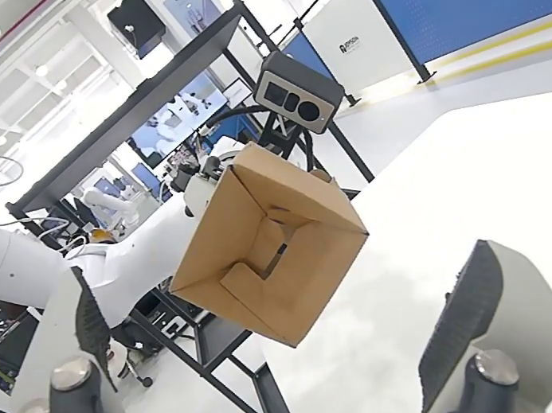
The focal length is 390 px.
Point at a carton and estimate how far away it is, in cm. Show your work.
Pixel: (277, 239)
Opposite edges: (204, 213), (341, 278)
Span in pixels = √((341 − 204)² + (278 − 213)²) = 152 px
Real span ≈ 8.4 cm
Depth = focal length × real span / span in pixels = 390 × 8.4 / 152 = 21.6 cm
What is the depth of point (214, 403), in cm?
155.3
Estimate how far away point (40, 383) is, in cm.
8.6
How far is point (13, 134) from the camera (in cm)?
481.3
